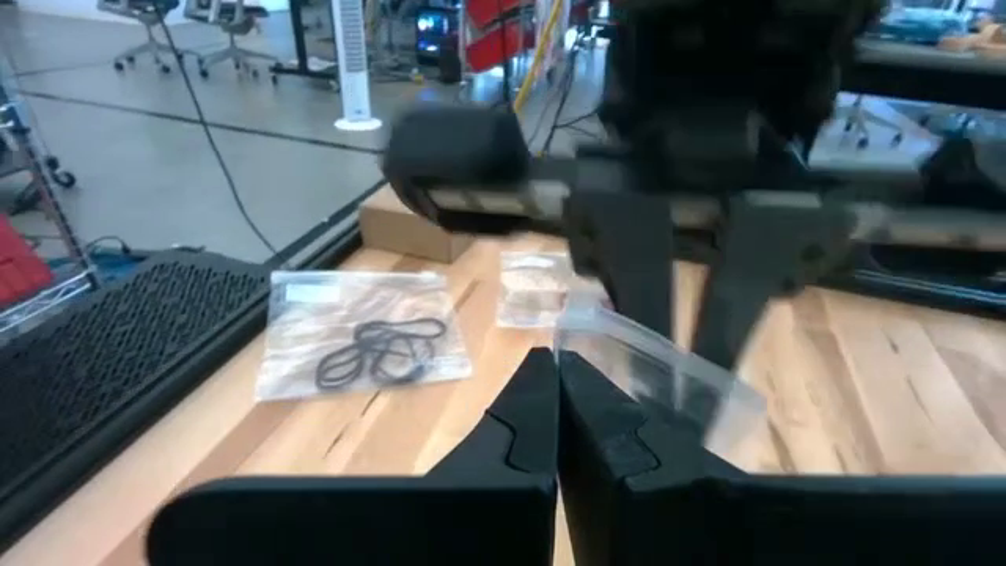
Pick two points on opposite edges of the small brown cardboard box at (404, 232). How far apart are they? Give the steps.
Actual size ≈ 11.1 cm
Opposite edges: (362, 207), (450, 260)
Size in the image = √((450 - 362)² + (260 - 207)²) = 103 px
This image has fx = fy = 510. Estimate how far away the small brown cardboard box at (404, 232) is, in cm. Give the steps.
Distance = focal length · actual size / size in the image = 510 · 11.1 / 103 = 55.0 cm
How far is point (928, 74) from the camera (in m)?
0.745
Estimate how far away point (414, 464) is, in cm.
33.6
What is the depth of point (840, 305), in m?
0.523
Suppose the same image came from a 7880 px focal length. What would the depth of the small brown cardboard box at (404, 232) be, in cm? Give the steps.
Distance = focal length · actual size / size in the image = 7880 · 11.1 / 103 = 849.2 cm
